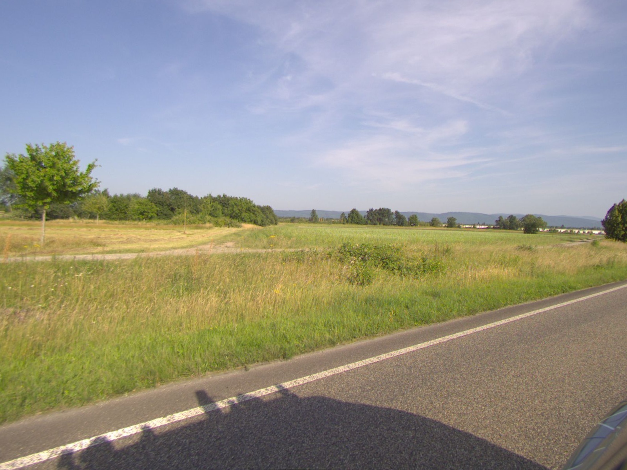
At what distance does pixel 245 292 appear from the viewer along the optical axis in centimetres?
923

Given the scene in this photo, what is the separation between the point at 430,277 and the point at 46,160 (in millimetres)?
16579

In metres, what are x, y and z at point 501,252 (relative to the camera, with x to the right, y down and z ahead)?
(10.78, 0.96, 22.86)

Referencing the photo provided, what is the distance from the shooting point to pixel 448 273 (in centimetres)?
1402

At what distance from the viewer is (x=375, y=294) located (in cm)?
907

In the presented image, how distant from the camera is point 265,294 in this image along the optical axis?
30.9 feet

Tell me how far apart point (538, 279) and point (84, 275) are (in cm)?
1330

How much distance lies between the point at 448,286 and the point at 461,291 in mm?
423

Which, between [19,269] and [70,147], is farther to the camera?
[70,147]

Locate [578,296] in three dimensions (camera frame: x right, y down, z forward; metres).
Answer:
(6.65, 1.48, 10.07)

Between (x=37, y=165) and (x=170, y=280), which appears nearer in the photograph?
(x=170, y=280)

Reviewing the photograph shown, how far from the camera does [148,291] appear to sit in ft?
24.9

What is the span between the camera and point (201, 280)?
948 cm

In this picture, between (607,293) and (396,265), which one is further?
(396,265)

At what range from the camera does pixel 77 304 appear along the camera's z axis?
7073mm

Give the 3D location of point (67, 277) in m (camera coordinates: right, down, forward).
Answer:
(-5.19, 0.85, 8.00)

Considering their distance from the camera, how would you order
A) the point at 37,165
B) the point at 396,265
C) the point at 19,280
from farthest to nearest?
the point at 37,165 > the point at 396,265 > the point at 19,280

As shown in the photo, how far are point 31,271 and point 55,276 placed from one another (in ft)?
2.23

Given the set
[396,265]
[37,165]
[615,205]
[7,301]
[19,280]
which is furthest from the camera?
[615,205]

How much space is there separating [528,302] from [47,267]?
10896 mm

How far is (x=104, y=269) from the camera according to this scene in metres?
8.19

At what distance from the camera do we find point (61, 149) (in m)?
16.1

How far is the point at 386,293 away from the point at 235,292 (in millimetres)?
3451
